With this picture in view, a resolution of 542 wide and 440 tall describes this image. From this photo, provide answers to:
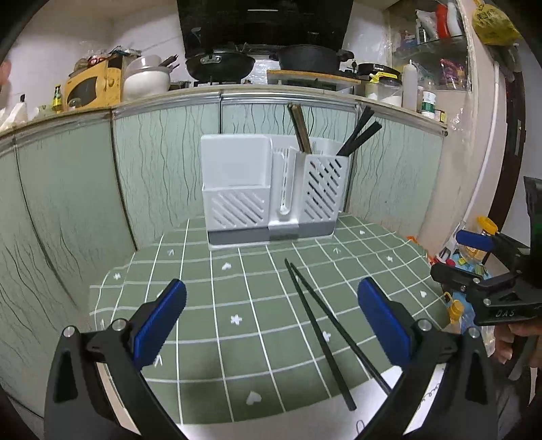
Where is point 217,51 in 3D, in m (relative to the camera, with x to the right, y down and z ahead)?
(-0.214, -0.690, 0.597)

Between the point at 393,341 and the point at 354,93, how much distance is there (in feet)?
4.07

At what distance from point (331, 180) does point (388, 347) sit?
30.5 centimetres

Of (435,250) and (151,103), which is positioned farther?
(435,250)

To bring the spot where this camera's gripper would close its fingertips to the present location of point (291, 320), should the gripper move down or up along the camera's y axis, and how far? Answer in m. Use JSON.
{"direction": "down", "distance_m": 0.082}

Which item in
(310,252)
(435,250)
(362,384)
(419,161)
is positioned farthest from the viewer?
(435,250)

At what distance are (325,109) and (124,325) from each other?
0.70 metres

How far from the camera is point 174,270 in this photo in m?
0.30

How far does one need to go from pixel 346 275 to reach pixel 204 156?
0.936 feet

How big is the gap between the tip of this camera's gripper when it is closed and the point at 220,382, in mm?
136

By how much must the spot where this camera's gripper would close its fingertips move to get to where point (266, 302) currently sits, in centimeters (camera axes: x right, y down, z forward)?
(-0.6, 6.7, 12.8)

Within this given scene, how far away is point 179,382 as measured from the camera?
0.492 ft

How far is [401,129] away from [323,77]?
0.37 metres

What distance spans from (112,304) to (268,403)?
240 millimetres

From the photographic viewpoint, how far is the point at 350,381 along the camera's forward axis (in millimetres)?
160

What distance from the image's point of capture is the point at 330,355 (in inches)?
7.51

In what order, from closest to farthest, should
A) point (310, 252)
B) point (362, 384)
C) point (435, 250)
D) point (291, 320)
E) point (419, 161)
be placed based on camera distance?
point (362, 384), point (291, 320), point (310, 252), point (419, 161), point (435, 250)

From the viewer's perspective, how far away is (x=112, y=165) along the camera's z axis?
24.57 inches

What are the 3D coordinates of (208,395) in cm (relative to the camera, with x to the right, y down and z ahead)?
(-6.0, 16.6, 14.4)

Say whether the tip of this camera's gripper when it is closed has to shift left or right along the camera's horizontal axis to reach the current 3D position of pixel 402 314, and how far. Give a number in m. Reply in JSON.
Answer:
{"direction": "right", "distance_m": 0.056}

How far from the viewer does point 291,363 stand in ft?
0.61

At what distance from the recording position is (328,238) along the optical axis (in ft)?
1.31

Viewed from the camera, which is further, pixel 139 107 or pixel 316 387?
pixel 139 107

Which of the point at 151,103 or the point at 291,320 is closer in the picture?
the point at 291,320

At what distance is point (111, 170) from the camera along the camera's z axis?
625 millimetres

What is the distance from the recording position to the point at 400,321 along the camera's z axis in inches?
2.62

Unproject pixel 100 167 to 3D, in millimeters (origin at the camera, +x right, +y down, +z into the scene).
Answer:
(-624, -209, 553)
